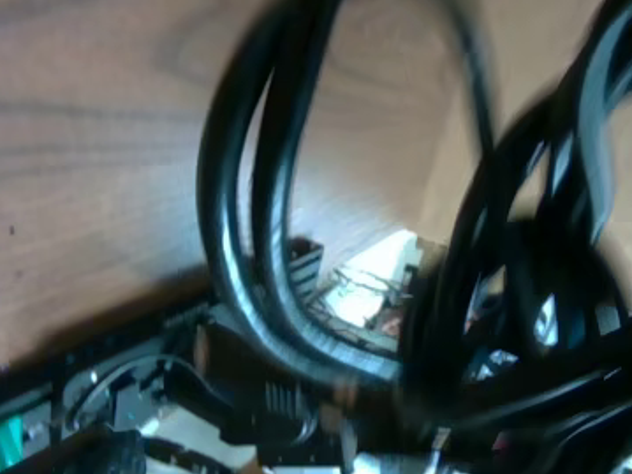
Is pixel (138,69) more remote from the camera than pixel (342,20)? no
Is pixel (402,18) more remote from the camera than pixel (294,469)? yes
Is pixel (122,296) more remote from the camera than pixel (7,420)? yes
What's the z-distance of pixel (252,370) from the camera? around 14.2 in
